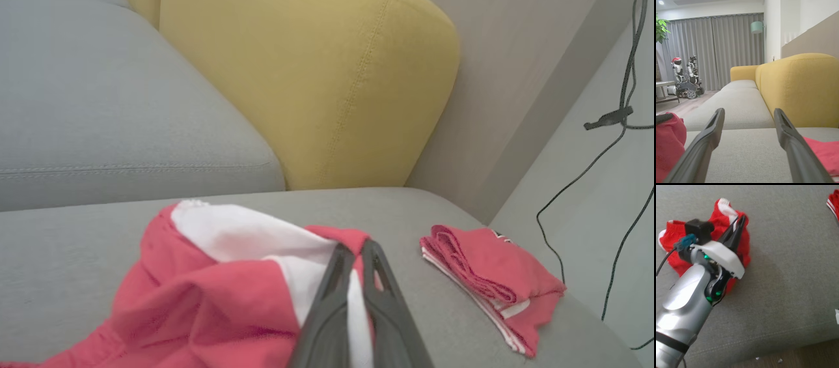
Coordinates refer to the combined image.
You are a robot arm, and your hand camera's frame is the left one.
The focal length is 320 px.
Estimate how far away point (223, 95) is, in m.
0.805
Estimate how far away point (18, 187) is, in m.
0.341
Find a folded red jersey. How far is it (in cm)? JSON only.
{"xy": [493, 274], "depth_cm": 37.6}
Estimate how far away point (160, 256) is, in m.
0.141
